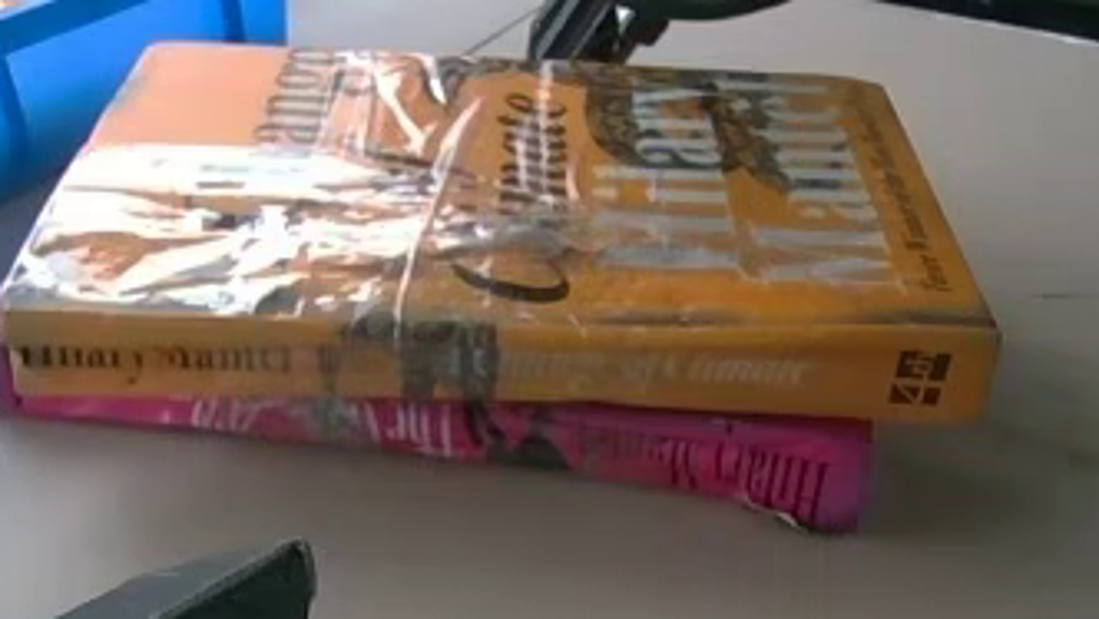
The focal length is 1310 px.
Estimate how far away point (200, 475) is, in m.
0.307
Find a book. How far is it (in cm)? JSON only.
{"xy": [283, 223], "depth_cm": 31.9}
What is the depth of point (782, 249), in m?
0.315
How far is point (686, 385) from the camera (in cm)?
29.3
